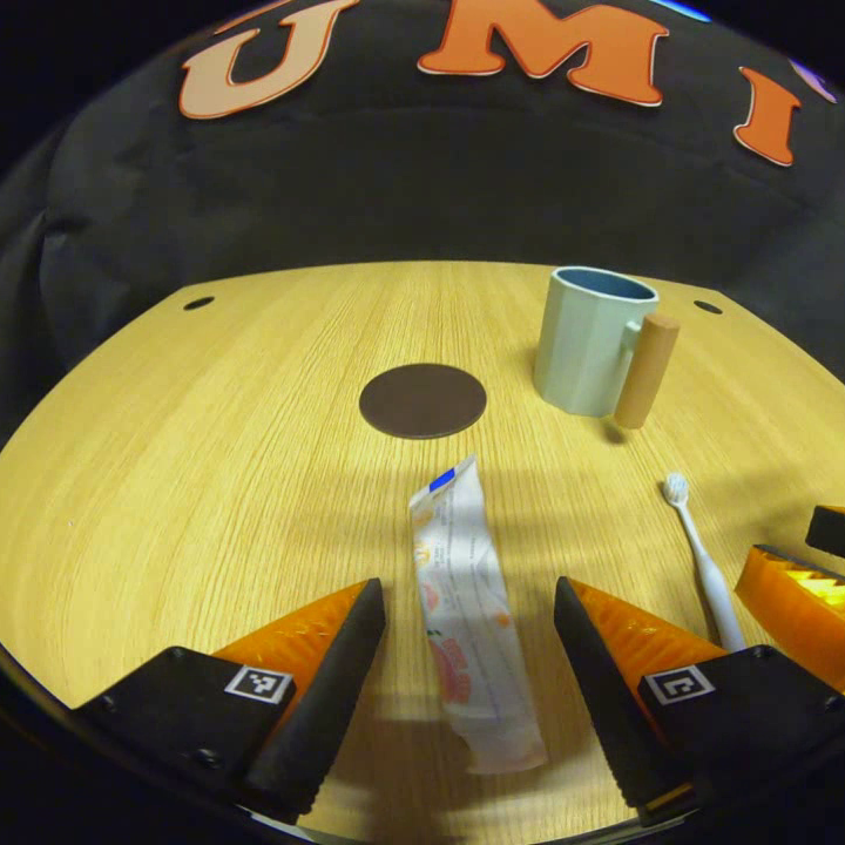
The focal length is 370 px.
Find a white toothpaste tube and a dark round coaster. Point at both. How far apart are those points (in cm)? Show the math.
White toothpaste tube: pixel (468, 610), depth: about 14.9 cm
Dark round coaster: pixel (423, 400), depth: about 27.8 cm
Gap in the image plane: about 12.2 cm
Depth gap = 27.8 - 14.9 = 12.9 cm
Total distance = sqrt(gap in the image plane^2 + depth gap^2) = sqrt(12.2^2 + 12.9^2) = 17.8 cm
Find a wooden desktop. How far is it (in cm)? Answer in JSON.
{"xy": [187, 470], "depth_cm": 20.9}
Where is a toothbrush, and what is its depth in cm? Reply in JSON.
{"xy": [701, 558], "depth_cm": 17.5}
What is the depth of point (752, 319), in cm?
48.9
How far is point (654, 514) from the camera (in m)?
0.209
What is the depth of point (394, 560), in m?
0.181
